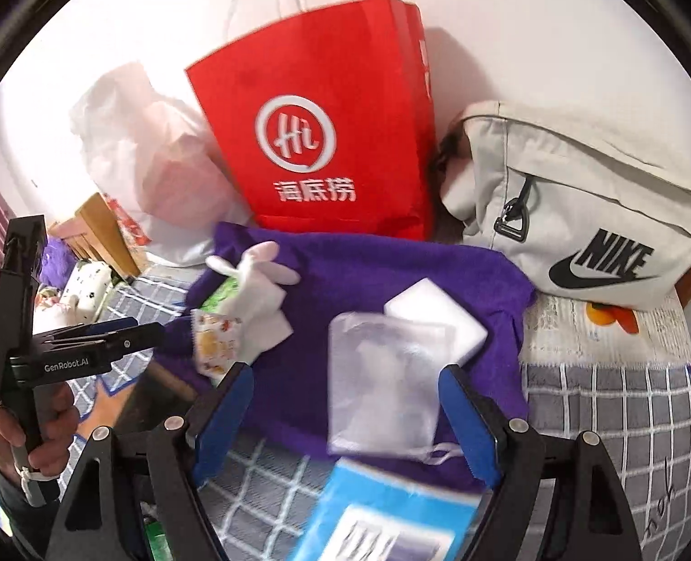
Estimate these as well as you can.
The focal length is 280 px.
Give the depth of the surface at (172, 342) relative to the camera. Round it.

Depth: 26 centimeters.

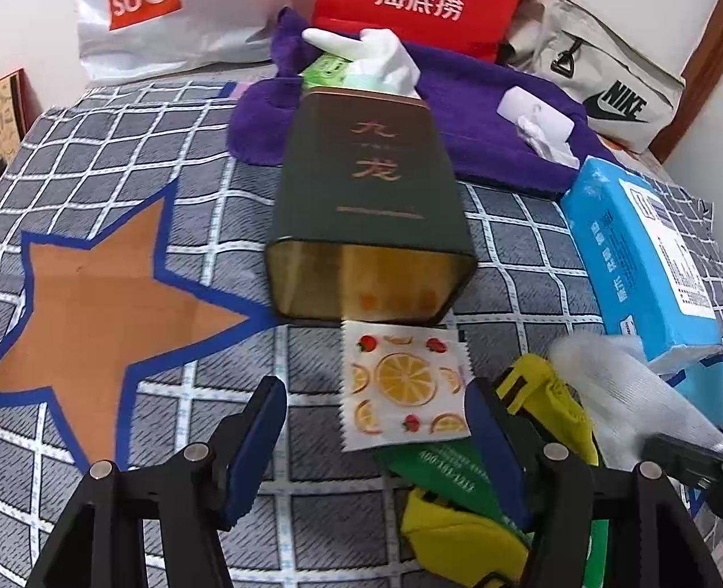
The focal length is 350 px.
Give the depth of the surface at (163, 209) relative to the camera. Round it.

Depth: 18 centimeters.

